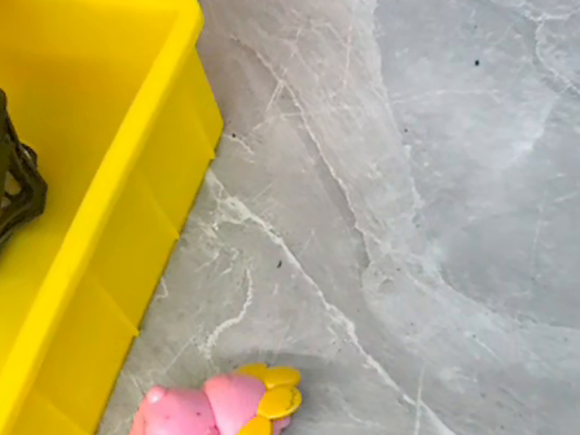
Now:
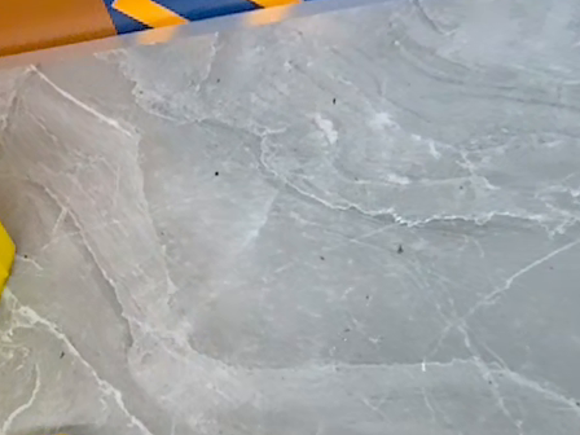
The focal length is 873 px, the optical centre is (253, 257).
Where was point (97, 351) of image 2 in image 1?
[323, 266]
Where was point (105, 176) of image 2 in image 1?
[332, 47]
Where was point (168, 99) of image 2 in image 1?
out of view
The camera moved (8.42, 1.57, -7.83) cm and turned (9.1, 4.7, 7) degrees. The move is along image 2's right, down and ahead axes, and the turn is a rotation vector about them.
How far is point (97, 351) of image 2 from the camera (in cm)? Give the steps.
Same point in image 1: (323, 266)
Lens distortion: small, but non-square pixels can throw off triangulation
Depth ~ 45.0 cm
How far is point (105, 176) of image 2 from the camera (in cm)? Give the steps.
Same point in image 1: (332, 47)
Lens distortion: small, but non-square pixels can throw off triangulation
Depth ~ 52.3 cm
